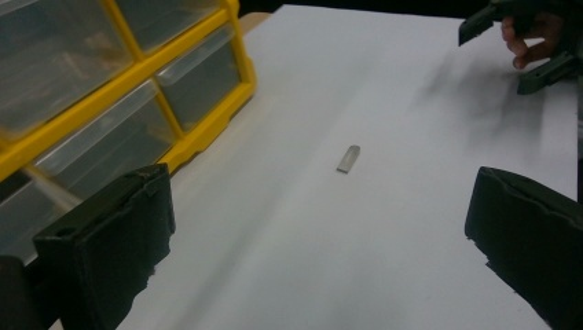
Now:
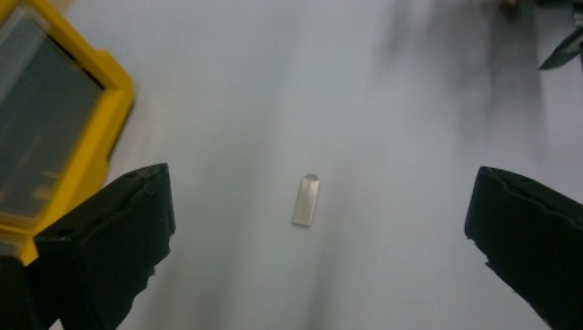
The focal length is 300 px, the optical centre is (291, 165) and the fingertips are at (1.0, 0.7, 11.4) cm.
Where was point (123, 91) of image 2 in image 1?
[251, 84]
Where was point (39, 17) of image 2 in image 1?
[232, 31]
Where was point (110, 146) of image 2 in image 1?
[233, 113]
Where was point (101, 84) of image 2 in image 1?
[240, 78]
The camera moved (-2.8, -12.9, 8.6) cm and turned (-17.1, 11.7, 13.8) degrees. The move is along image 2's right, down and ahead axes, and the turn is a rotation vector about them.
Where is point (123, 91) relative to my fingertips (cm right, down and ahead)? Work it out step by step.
In image 1: (251, 84)
Lens distortion: small
Corrected for the turn = (251, 84) rotated by (17.1, -11.7, -13.8) degrees = (141, -9)
Shift in y = -9 − 91 = -100 px
Pixels from centre = -9 − 165 = -174 px
Depth = (focal length × move down − pixels from centre × move ahead) / shift = (300 × (-12.9) − (-174) × 8.6) / (-100) = (-3870 − (-1496.4)) / (-100) = -2373.6 / (-100) = 23.7 cm
Right of the camera ≈ -13.5 cm
Down from the camera ≈ -5.9 cm
From the fingertips = (right, down, depth) − fingertips = (-13.5, -5.9, 23.7) − (1.0, 0.7, 11.4) = (-14.5, -6.6, 12.3) cm
Would the fingertips close on that exact spot? no
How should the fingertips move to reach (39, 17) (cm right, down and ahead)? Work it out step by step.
In image 1: (232, 31)
Lens distortion: small
Corrected for the turn = (232, 31) rotated by (17.1, -11.7, -13.8) degrees = (90, -81)
Shift in y = -81 − 17 = -98 px
Pixels from centre = -81 − 165 = -246 px
Depth = (focal length × move down − pixels from centre × move ahead) / shift = (300 × (-12.9) − (-246) × 8.6) / (-98) = (-3870 − (-2115.6)) / (-98) = -1754.4 / (-98) = 17.9 cm
Right of the camera ≈ -15.2 cm
Down from the camera ≈ -8.9 cm
From the fingertips = (right, down, depth) − fingertips = (-15.2, -8.9, 17.9) − (1.0, 0.7, 11.4) = (-16.2, -9.6, 6.5) cm
Would the fingertips close on that exact spot? no
